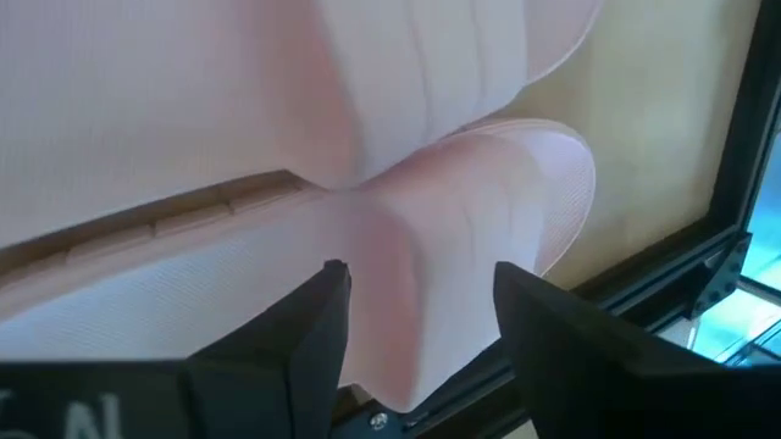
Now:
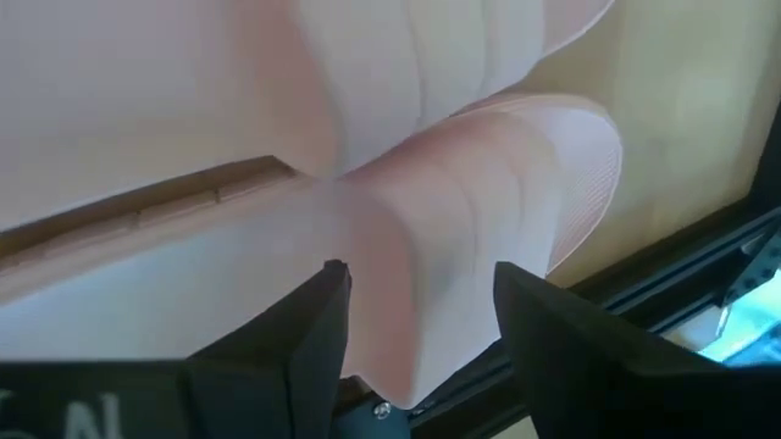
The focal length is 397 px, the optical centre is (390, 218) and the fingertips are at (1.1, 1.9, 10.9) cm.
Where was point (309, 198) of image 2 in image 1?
[320, 209]
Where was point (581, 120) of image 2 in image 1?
[560, 142]
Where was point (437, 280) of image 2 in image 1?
[436, 282]
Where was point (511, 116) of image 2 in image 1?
[499, 138]
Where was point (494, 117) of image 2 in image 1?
[484, 139]
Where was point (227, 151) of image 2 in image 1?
[241, 165]
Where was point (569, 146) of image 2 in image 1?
[550, 166]
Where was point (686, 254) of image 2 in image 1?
[656, 268]
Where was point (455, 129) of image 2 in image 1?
[450, 150]
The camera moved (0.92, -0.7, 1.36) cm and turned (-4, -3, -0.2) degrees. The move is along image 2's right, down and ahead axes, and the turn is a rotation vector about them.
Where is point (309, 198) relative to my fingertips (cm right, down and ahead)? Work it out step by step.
In image 1: (320, 209)
Lens distortion: small
With the camera's turn undone = (320, 209) rotated by (4, 3, 0.2) degrees = (341, 181)
Shift in x = 341 - 309 = 32 px
Pixels from centre = 341 - 390 = -49 px
Depth = (focal length * move right - pixels from centre * move ahead) / shift = (397 * 0.92 - (-49) * 1.36) / 32 = (365.24 - (-66.64)) / 32 = 431.88 / 32 = 13.5 cm
Right of the camera = (x - centre x) * depth / focal length = (309 - 390) * 13.5 / 397 = -2.8 cm
Down from the camera = (y - centre y) * depth / focal length = (198 - 218) * 13.5 / 397 = -0.7 cm
From the fingertips = (right, down, depth) - fingertips = (-2.8, -0.7, 13.5) - (1.1, 1.9, 10.9) = (-3.9, -2.6, 2.6) cm
Is that point where the fingertips would close? no
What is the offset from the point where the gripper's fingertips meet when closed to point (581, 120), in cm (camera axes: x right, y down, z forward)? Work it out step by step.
In image 1: (560, 142)
Lens distortion: small
With the camera's turn undone = (560, 142) rotated by (4, 3, 0.2) degrees = (589, 111)
Shift in y = 111 - 120 = -9 px, too small to triangulate
Estimated depth: about 16.4 cm
Right of the camera = (x - centre x) * depth / focal length = (581 - 390) * 16.4 / 397 = 7.9 cm
Down from the camera = (y - centre y) * depth / focal length = (120 - 218) * 16.4 / 397 = -4.0 cm
From the fingertips = (right, down, depth) - fingertips = (7.9, -4.0, 16.4) - (1.1, 1.9, 10.9) = (6.8, -5.9, 5.5) cm
Is that point where the fingertips would close? no
